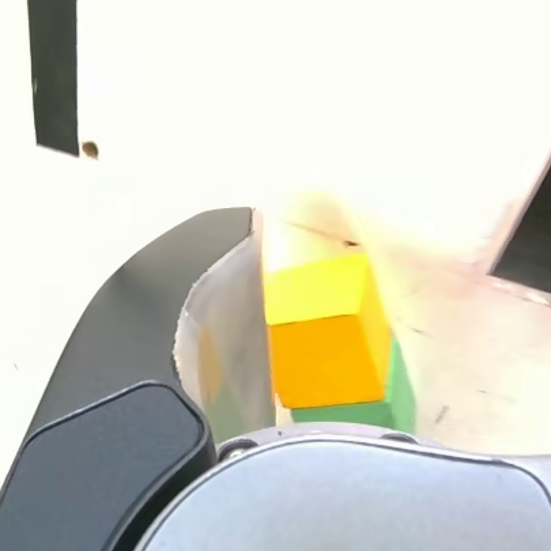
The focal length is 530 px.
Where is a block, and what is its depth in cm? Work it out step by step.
Position in the image: (323, 304)
Edge pixels: (322, 262), (336, 404)
Span in the image = √((336 − 322)² + (404 − 262)²) = 143 px
Real span ≈ 5.4 cm
Depth = focal length × real span / span in the image = 530 × 5.4 / 143 = 20.0 cm
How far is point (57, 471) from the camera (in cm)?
6.6
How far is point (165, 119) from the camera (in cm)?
20.1
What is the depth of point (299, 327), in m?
0.185
